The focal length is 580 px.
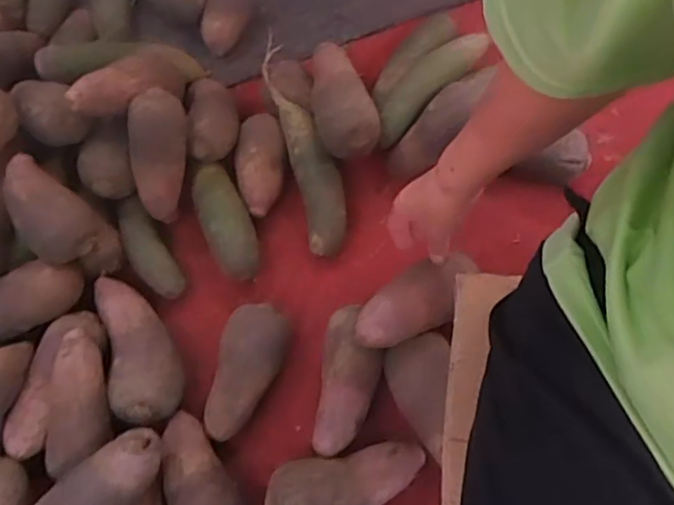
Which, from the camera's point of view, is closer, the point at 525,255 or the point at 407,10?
the point at 525,255

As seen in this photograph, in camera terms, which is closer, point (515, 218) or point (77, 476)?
point (77, 476)

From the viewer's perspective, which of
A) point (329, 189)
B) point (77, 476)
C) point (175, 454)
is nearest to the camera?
point (77, 476)

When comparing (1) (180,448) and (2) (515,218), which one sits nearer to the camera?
(1) (180,448)

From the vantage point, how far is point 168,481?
23.87 inches

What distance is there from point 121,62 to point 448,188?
1.441 feet

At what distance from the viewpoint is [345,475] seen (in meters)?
0.588

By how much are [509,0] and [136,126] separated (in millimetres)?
460

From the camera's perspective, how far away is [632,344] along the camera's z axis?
0.278 metres

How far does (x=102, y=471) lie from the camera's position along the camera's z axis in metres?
0.556

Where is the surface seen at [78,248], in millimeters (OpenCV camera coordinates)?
(-286, -4, 637)

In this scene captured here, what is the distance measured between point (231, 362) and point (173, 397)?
0.239 feet

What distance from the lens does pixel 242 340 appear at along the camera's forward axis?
2.116ft

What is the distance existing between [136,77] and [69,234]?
0.658ft

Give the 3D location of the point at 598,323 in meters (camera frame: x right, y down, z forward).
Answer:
(0.143, 0.039, 0.316)

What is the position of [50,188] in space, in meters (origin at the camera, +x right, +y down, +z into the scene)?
(-0.319, -0.071, 0.644)

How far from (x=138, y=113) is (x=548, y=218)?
1.659ft

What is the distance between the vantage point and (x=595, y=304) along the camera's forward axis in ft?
1.060

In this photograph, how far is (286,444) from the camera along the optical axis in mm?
669

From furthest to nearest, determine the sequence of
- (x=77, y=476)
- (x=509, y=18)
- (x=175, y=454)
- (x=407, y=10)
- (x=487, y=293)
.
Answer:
(x=407, y=10) > (x=175, y=454) > (x=77, y=476) > (x=487, y=293) > (x=509, y=18)

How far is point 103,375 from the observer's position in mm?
629

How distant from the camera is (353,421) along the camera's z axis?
1.981ft

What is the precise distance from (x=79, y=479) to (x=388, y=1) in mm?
758
